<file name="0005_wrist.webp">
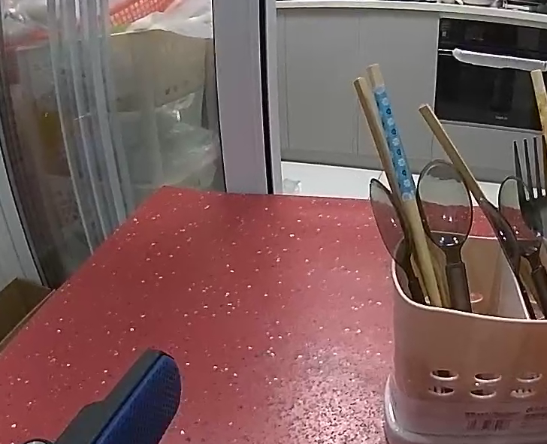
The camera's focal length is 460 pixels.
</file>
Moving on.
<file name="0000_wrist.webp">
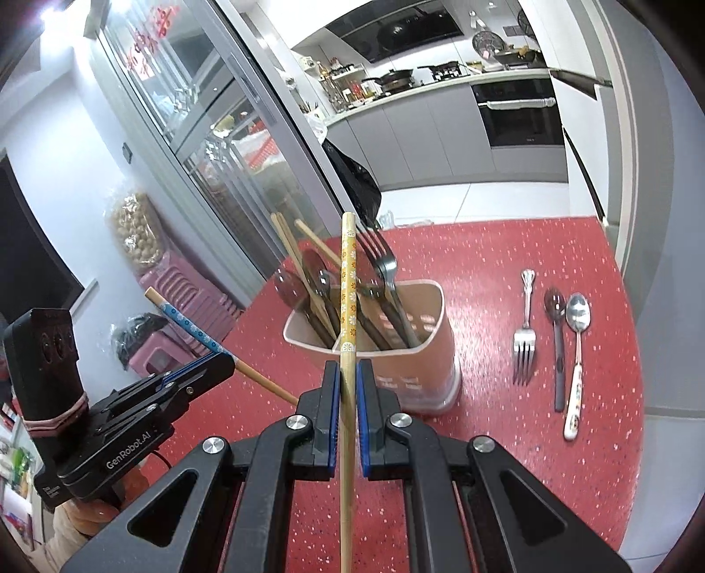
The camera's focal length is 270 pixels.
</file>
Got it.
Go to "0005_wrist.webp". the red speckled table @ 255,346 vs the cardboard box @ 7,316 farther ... The cardboard box.
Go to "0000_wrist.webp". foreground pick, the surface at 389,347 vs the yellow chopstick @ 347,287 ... The yellow chopstick @ 347,287.
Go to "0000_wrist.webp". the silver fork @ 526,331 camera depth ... 25.7 centimetres.
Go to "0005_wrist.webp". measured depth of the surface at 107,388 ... 35.0 centimetres.
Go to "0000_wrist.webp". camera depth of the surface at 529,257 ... 35.1 centimetres.
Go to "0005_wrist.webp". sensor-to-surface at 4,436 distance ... 30.2 centimetres.
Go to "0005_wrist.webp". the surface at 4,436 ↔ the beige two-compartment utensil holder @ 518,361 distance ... 37.7 centimetres.
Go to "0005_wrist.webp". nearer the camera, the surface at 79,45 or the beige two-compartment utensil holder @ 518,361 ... The beige two-compartment utensil holder @ 518,361.
